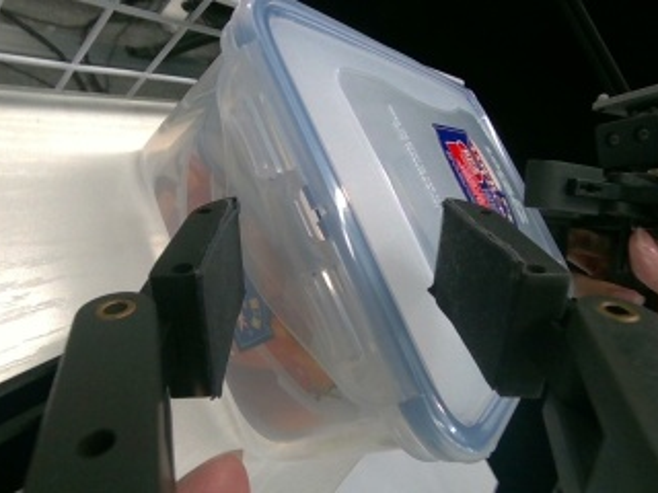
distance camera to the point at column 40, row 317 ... 27.5 cm
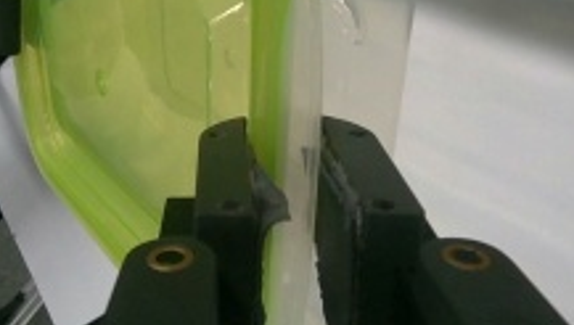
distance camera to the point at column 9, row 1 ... 18.9 cm
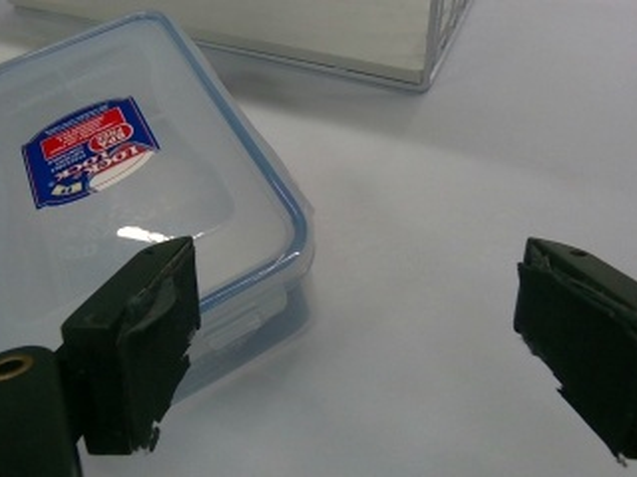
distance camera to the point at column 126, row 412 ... 6.6 cm
